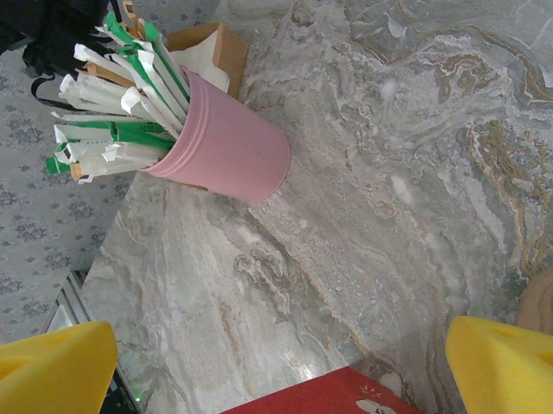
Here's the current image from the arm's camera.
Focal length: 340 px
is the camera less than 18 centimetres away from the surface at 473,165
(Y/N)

N.

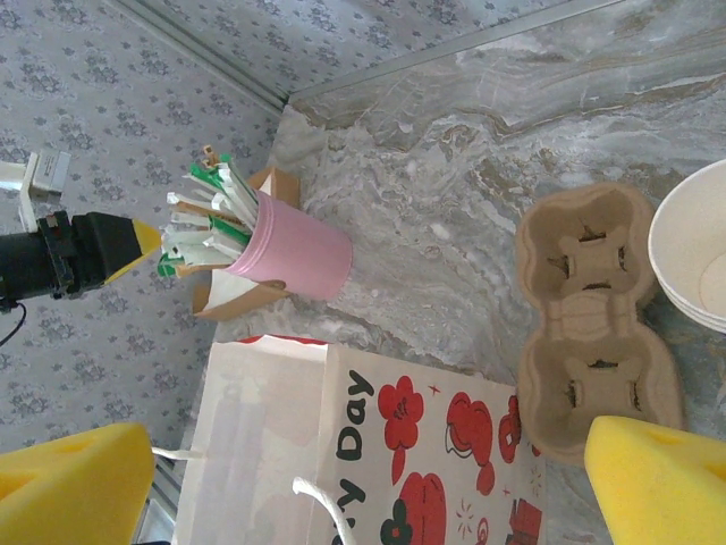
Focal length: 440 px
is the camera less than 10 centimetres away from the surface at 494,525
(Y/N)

N.

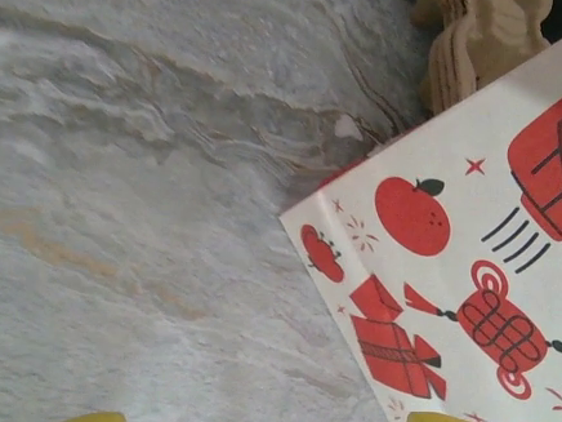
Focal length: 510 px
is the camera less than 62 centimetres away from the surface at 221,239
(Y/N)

Y.

